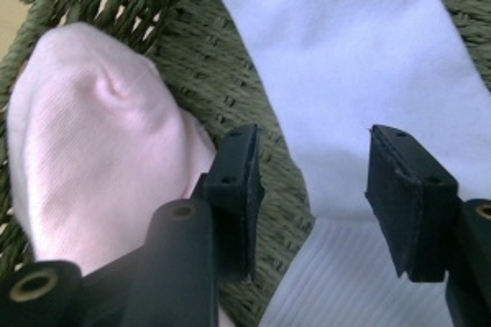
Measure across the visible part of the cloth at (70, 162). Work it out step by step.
Physical size ≈ 7.7 cm
Edges: (16, 218), (157, 73)
Size in the image = √((157 − 16)² + (218 − 73)²) = 202 px
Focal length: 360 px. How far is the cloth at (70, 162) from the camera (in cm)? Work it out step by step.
Distance from the camera = focal length × physical size / size in the image = 360 × 7.7 / 202 = 13.7 cm
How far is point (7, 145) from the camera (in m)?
0.138
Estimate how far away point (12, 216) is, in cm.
15.6
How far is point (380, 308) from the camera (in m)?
0.130
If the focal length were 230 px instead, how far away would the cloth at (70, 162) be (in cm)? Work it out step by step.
Distance from the camera = focal length × physical size / size in the image = 230 × 7.7 / 202 = 8.8 cm
